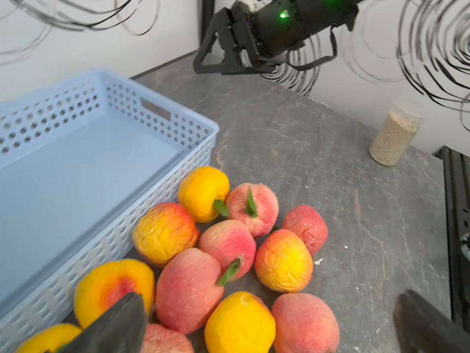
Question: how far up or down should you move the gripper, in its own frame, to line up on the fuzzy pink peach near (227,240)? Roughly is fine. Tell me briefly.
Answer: Shift 14 cm down.

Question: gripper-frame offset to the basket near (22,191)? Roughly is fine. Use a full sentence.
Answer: Move the gripper 33 cm left, 12 cm down and 24 cm forward.

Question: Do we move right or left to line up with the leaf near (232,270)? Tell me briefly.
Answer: The leaf near (232,270) lies to the gripper's left.

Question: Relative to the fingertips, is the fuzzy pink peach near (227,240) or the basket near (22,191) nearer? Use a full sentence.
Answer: If you compare the fuzzy pink peach near (227,240) and the basket near (22,191), the one nearest the gripper jaws is the fuzzy pink peach.

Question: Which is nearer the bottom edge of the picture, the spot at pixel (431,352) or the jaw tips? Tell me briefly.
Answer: The spot at pixel (431,352) is closer to the bottom edge than the jaw tips.

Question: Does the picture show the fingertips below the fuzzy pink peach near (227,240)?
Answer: Yes.

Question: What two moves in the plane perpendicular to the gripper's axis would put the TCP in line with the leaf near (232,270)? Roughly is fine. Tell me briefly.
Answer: The gripper should go 4 cm left and 16 cm down.

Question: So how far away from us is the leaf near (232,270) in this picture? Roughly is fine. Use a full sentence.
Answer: Looking through the camera, the leaf near (232,270) is about 30 cm away.

